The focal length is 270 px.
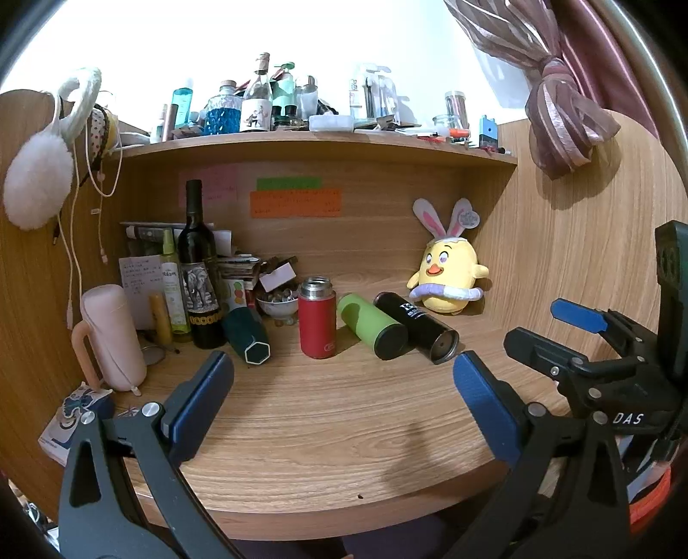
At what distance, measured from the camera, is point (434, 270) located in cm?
57.0

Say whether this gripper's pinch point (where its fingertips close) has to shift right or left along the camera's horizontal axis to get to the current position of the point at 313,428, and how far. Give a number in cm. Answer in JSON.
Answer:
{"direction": "left", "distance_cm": 3.6}

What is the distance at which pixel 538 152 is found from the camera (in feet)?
0.99

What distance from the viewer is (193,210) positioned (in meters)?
0.38

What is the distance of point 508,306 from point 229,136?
0.61 metres

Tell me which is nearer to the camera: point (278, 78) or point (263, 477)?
point (263, 477)

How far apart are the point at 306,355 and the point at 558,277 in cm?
47.0

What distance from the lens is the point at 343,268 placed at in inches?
25.53

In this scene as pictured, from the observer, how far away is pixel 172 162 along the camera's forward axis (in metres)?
0.41

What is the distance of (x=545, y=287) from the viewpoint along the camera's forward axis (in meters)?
0.39

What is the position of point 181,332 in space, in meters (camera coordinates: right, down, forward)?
(-0.309, 0.102, 0.432)

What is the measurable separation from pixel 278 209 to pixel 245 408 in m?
0.43

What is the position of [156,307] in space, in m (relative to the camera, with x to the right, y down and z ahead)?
(-0.346, 0.054, 0.401)

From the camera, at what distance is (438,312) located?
1.972 feet

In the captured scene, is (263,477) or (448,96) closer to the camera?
(263,477)

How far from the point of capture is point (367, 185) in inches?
23.60

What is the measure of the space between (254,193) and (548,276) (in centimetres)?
63.0

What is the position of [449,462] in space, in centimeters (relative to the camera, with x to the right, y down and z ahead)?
(11.4, 19.8, 21.7)

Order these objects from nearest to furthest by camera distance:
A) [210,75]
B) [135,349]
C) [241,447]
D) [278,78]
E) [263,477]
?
1. [263,477]
2. [241,447]
3. [135,349]
4. [278,78]
5. [210,75]

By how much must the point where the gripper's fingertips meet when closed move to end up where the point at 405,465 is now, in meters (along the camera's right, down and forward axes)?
(0.065, 0.161, 0.092)

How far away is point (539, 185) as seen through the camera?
37.6 cm

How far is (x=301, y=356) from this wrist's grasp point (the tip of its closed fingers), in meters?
0.33

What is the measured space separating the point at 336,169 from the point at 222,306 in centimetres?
38.7

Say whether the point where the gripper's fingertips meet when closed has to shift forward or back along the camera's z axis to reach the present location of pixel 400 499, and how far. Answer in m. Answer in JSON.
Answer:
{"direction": "forward", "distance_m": 0.055}

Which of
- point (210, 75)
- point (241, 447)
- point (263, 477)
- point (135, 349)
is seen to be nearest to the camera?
point (263, 477)

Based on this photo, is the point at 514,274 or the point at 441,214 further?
the point at 441,214

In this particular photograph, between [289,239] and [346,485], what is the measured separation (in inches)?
20.17
